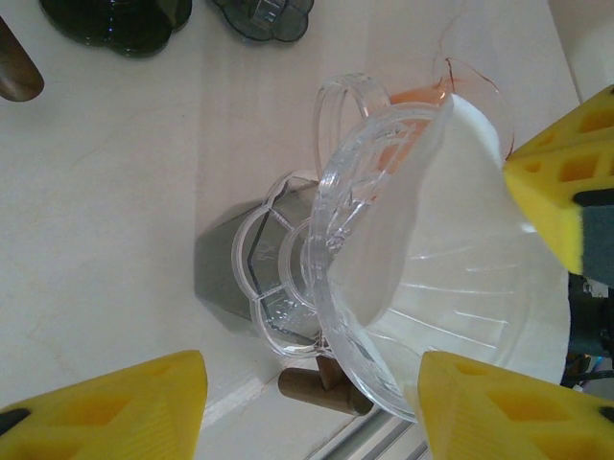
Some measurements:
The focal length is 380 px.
1. How much more distant from the viewpoint is the orange translucent vessel at column 460, row 80 than the pale bench at column 116, row 192? Answer in m. A rough figure will do.
0.18
2. How far off is pixel column 228, row 436 from whoever took this picture? Answer in m. A rough figure will do.
0.25
3. Which is the more faraway one, pixel column 285, row 282 or pixel column 291, row 378?
pixel column 291, row 378
4. Camera distance of pixel column 573, row 90? Answer in m. A rough figure will do.
0.55
5. Is pixel column 519, row 78 nearer the camera than pixel column 299, row 371 is?
No.
6. How far is pixel column 265, row 319 from where the picture was taken? Answer in m. A rough figure will do.
0.17
7. What distance separates the orange translucent vessel at column 460, row 80 from the pale bench at column 116, row 192? Answer in m. A rough figure will do.
0.37
